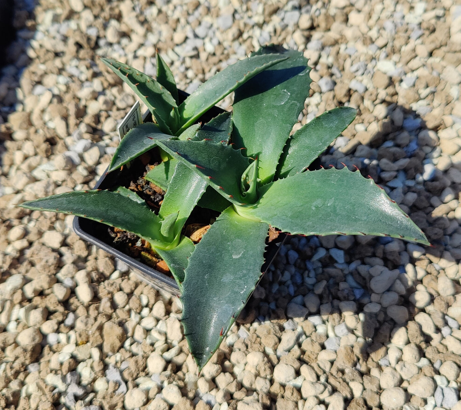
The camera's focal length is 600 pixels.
Quick check: width of the black plastic pot at column 139, row 267?
Roughly 9.1 cm.
Okay, and how long is the green leaf at column 332, row 206?
Roughly 8.6 cm.
Distance of the black plastic pot at column 139, row 267 from the lens?
Roughly 31.5 cm.
